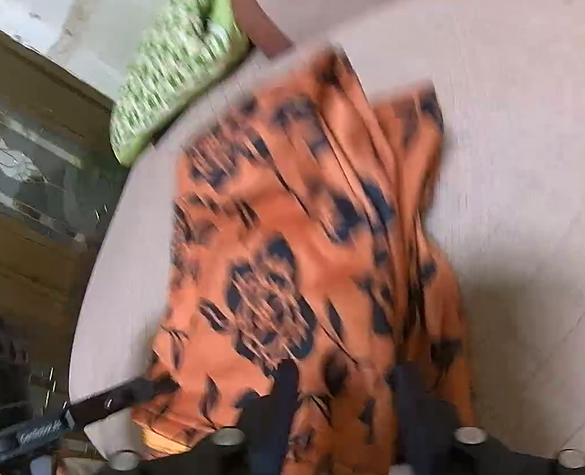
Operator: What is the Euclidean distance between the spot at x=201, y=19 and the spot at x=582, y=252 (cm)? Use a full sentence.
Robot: Measured in 3D, the distance from the spot at x=201, y=19 to the spot at x=582, y=252 is 70.0cm.
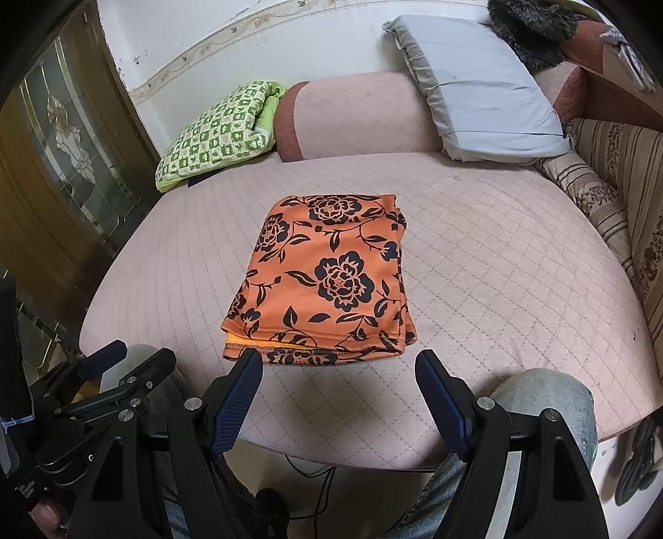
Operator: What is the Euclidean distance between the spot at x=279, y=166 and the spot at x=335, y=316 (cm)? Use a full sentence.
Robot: Measured in 3D, the distance from the spot at x=279, y=166 to the spot at x=335, y=316 is 55.3cm.
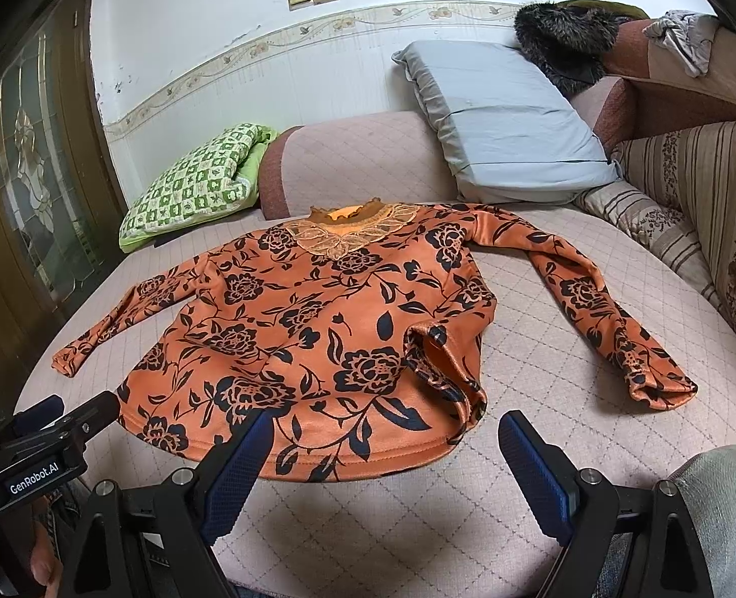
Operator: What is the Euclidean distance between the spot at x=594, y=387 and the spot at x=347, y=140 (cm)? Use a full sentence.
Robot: Measured in 3D, the distance from the spot at x=594, y=387 to the spot at x=347, y=140 is 67.0cm.
